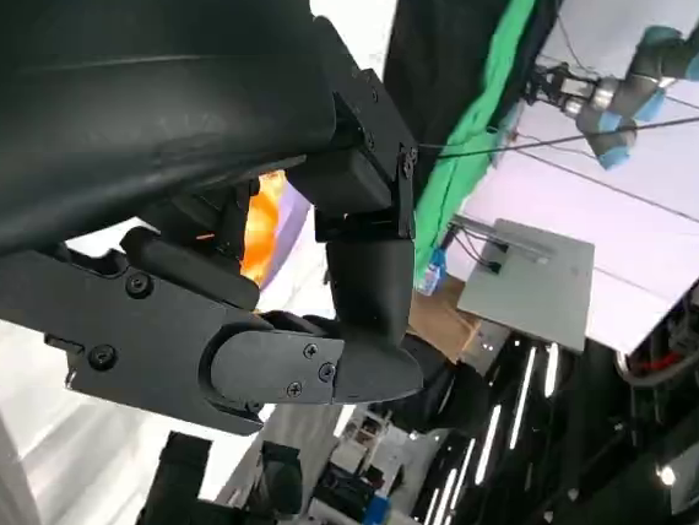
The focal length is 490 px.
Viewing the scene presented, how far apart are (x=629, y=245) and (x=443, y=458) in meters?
4.43

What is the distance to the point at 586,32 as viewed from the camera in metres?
1.88

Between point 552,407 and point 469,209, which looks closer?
point 469,209

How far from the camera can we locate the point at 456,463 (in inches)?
224.74

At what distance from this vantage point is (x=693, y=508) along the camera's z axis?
2.64m

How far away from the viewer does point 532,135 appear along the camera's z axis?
2.05 m

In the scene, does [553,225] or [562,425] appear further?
[562,425]

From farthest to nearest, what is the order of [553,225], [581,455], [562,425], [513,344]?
1. [513,344]
2. [562,425]
3. [581,455]
4. [553,225]

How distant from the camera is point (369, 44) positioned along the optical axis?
52.4cm

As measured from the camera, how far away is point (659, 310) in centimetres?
211.8

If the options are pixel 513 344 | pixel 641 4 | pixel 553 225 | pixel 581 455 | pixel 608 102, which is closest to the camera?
pixel 608 102

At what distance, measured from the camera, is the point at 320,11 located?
0.39m

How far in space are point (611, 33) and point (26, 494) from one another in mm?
2216

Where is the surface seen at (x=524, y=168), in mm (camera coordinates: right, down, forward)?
(766, -413, 2132)

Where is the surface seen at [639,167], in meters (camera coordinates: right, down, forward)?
(1.156, -0.381, 1.930)

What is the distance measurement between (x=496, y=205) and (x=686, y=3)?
0.99 m

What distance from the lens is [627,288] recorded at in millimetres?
2135

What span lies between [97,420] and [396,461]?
6.11 m

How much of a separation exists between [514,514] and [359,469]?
5.976ft

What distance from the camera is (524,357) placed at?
5.80m

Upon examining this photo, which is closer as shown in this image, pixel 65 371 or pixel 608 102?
pixel 65 371

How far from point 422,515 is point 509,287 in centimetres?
542.2

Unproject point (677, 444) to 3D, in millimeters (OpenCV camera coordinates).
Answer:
(2055, 1146, 2993)
